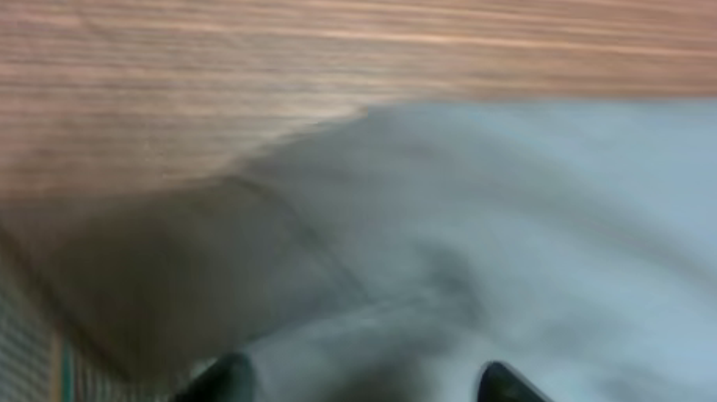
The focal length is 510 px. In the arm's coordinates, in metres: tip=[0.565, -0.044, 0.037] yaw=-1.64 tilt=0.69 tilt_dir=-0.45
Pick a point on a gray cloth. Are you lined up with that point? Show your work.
Gray cloth: pixel (609, 244)
Where the gripper would land if lowered vertically: (320, 355)
Offset right in the image ≈ 0.094 m
Offset up in the image ≈ 0.032 m
Image right, in the arm's axes = (cos(yaw), sin(yaw)) = (cos(-1.64), sin(-1.64)) = (-0.069, -0.998)
Image up, in the arm's axes = (-sin(yaw), cos(yaw)) = (0.998, -0.069)
Move = offset right · image right + offset up · image up = 0.094 · (-0.069, -0.998) + 0.032 · (0.998, -0.069) = (0.025, -0.096) m
Target = tip + move = (0.565, -0.044) + (0.025, -0.096) = (0.590, -0.140) m
Distance to move = √(0.025² + (-0.096)²) = 0.099 m
Lined up (within 0.02 m)? 0.099 ≥ 0.02, so no
